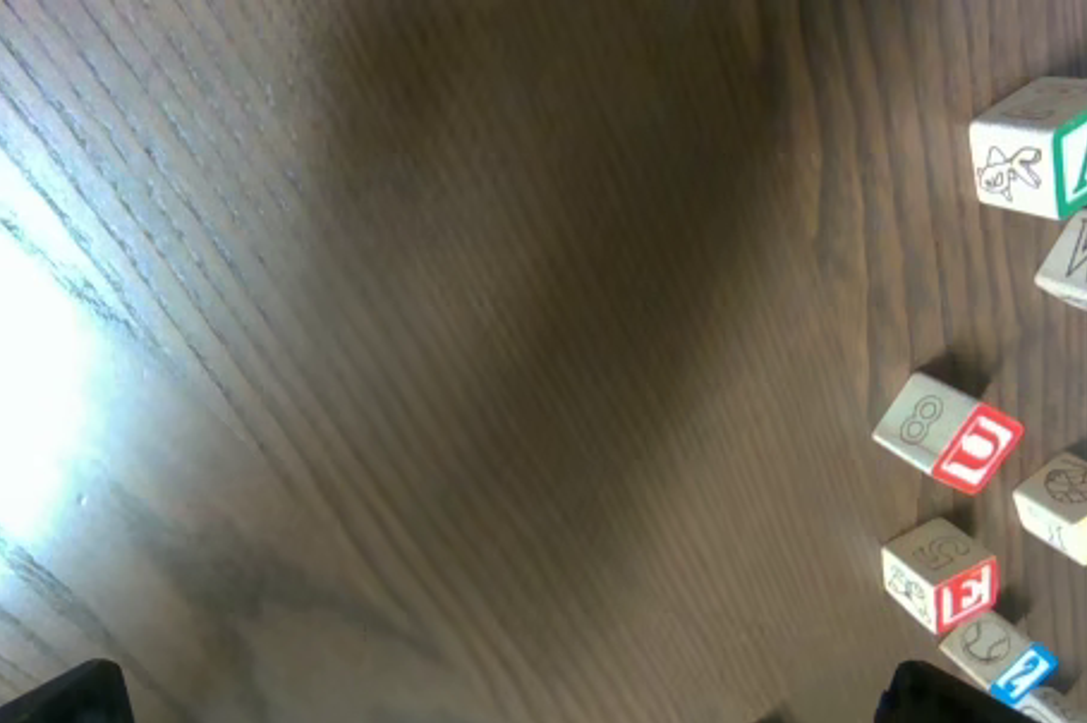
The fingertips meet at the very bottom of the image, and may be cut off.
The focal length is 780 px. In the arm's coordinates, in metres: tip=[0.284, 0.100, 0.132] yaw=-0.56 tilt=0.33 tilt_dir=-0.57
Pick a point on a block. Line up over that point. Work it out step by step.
Block: at (1054, 140)
Where the gripper would land: (328, 334)
Offset right in the image: about 0.211 m
Offset up in the image: about 0.051 m
Image right, in the arm's axes = (cos(yaw), sin(yaw)) = (cos(-0.56), sin(-0.56)) = (0.847, -0.531)
Image up, in the arm's axes = (-sin(yaw), cos(yaw)) = (0.531, 0.847)
Move = offset right * image right + offset up * image up = 0.211 * (0.847, -0.531) + 0.051 * (0.531, 0.847) = (0.206, -0.069) m
Target = tip + move = (0.284, 0.100) + (0.206, -0.069) = (0.490, 0.031) m
Length of the move = sqrt(0.206^2 + (-0.069)^2) = 0.217 m
Already lined up (within 0.02 m)? 0.217 >= 0.02, so no
